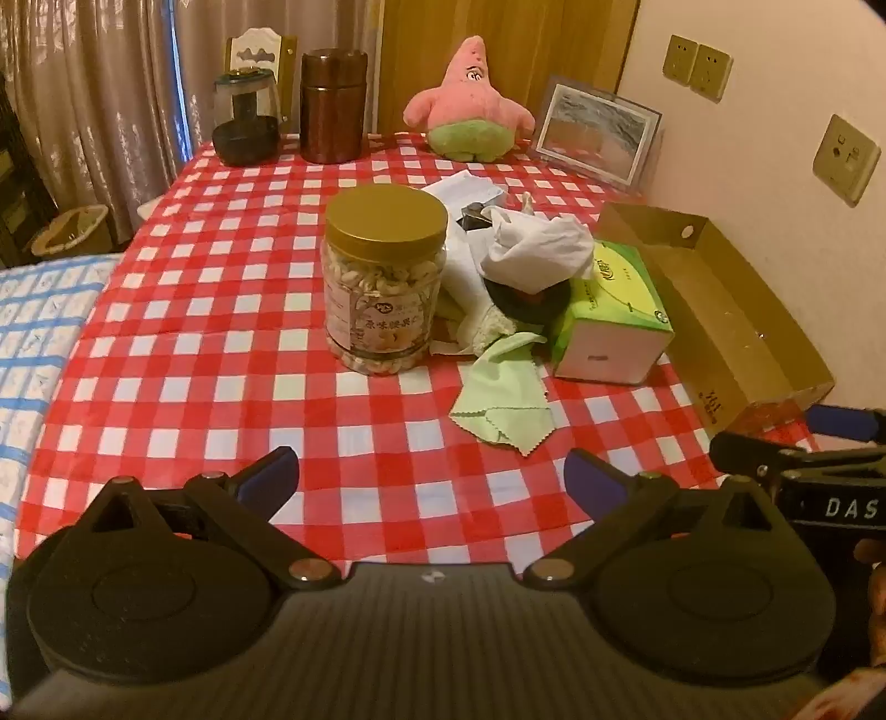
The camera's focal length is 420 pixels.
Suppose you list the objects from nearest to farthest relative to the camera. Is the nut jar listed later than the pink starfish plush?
no

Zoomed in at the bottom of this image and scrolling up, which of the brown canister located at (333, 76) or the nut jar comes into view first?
the nut jar

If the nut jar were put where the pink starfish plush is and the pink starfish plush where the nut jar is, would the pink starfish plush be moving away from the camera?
no

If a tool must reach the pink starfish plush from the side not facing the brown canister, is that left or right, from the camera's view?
right

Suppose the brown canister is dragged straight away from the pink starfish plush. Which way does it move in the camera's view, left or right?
left

